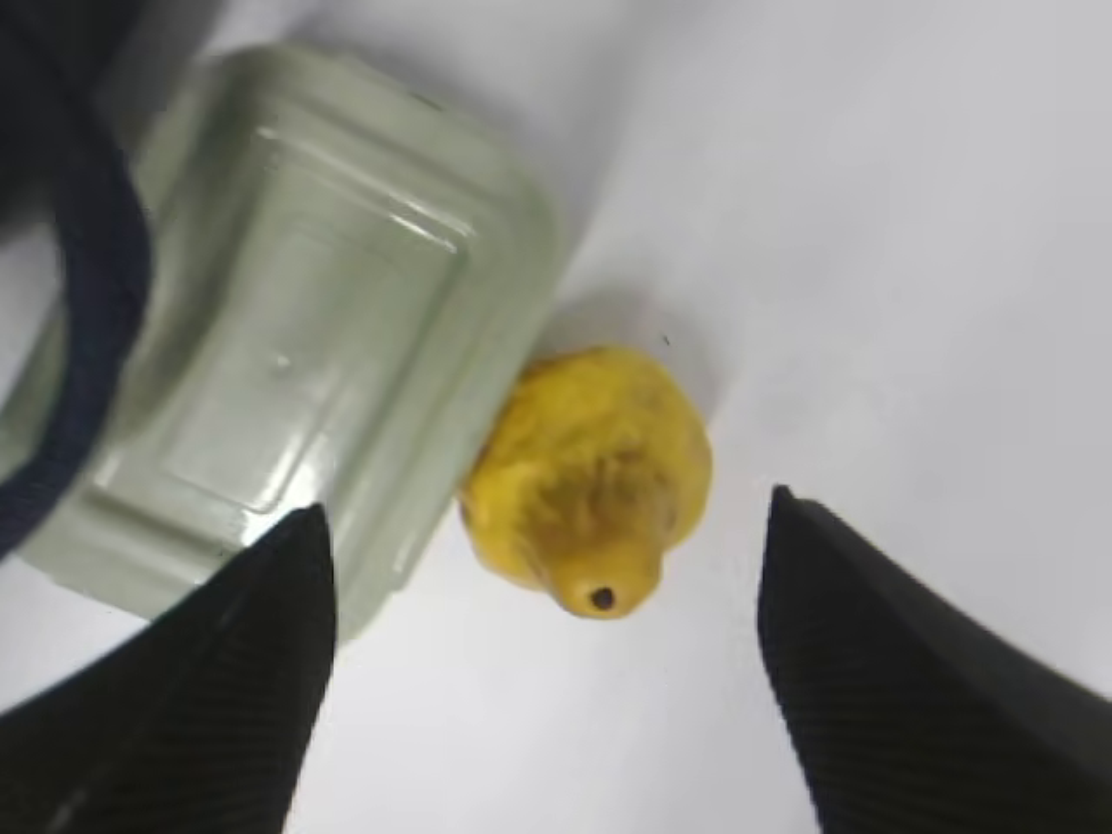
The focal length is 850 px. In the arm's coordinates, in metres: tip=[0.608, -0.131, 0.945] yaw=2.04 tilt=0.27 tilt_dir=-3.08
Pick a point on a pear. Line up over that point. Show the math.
Pear: at (591, 475)
Spot straight below the gripper: (502, 418)
Offset right in the image ≈ 0.021 m
Offset up in the image ≈ -0.013 m
Image right, in the arm's axes = (cos(yaw), sin(yaw)) = (cos(2.04), sin(2.04)) = (-0.452, 0.892)
Image up, in the arm's axes = (-sin(yaw), cos(yaw)) = (-0.892, -0.452)
Move = offset right × image right + offset up × image up = 0.021 × (-0.452, 0.892) + (-0.013) × (-0.892, -0.452) = (0.002, 0.025) m
Target = tip + move = (0.608, -0.131) + (0.002, 0.025) = (0.610, -0.106) m
Distance to move = √(0.002² + 0.025²) = 0.025 m
Already lined up (within 0.02 m)? 0.025 ≥ 0.02, so no
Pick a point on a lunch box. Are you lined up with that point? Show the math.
Lunch box: at (313, 383)
Spot straight below the gripper: (502, 418)
Offset right in the image ≈ -0.046 m
Offset up in the image ≈ 0.010 m
Image right, in the arm's axes = (cos(yaw), sin(yaw)) = (cos(2.04), sin(2.04)) = (-0.452, 0.892)
Image up, in the arm's axes = (-sin(yaw), cos(yaw)) = (-0.892, -0.452)
Move = offset right × image right + offset up × image up = -0.046 × (-0.452, 0.892) + 0.010 × (-0.892, -0.452) = (0.012, -0.046) m
Target = tip + move = (0.608, -0.131) + (0.012, -0.046) = (0.620, -0.177) m
Distance to move = √(0.012² + (-0.046)²) = 0.048 m
Lined up (within 0.02 m)? 0.048 ≥ 0.02, so no
